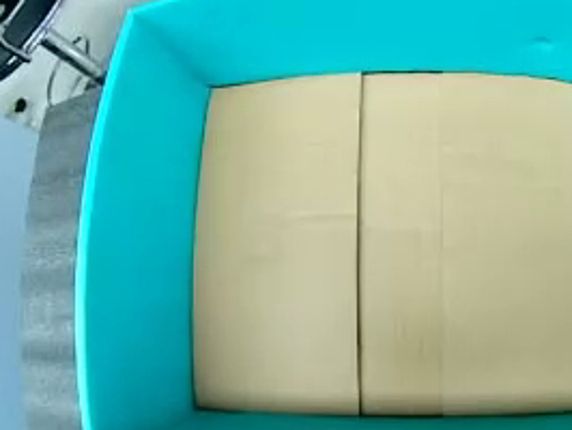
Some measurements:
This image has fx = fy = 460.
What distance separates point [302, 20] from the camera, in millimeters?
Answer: Approximately 314 mm.
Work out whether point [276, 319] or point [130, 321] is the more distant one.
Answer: Point [276, 319].
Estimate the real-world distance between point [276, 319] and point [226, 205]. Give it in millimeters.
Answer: Approximately 105 mm.
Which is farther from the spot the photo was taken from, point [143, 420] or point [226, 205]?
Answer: Point [226, 205].
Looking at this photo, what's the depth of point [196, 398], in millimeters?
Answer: Approximately 363 mm.
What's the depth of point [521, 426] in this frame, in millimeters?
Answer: Approximately 245 mm.
